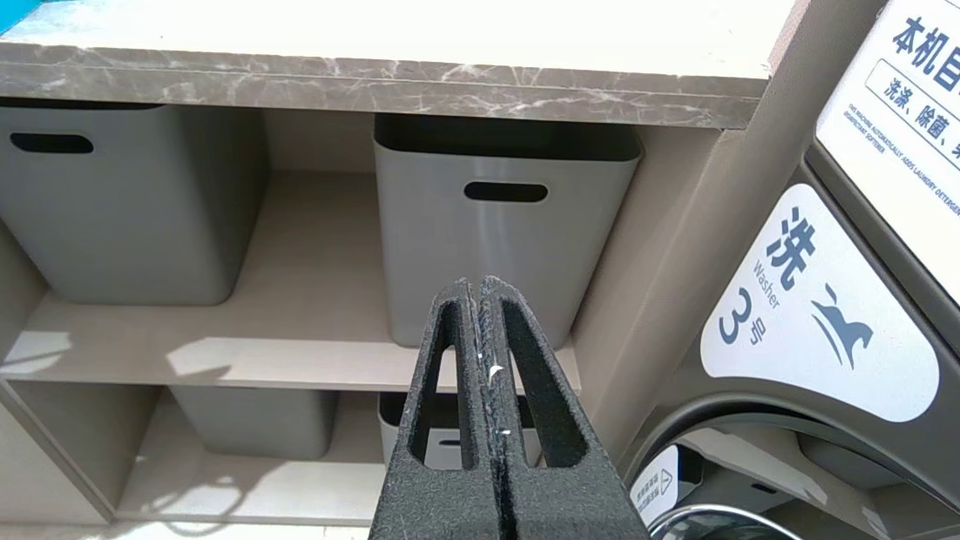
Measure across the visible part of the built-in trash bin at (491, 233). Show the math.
Real size: about 22.9 cm
Edge pixels: (383, 229), (605, 238)
Size in the image = sqrt((605 - 383)^2 + (238 - 229)^2) = 222 px
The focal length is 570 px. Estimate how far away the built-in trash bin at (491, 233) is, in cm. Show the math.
Depth = focal length * real size / size in the image = 570 * 22.9 / 222 = 58.8 cm
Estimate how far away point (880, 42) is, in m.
0.261
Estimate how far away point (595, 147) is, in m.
0.533
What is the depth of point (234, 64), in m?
0.357
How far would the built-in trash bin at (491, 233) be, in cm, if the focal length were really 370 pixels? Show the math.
Depth = focal length * real size / size in the image = 370 * 22.9 / 222 = 38.2 cm
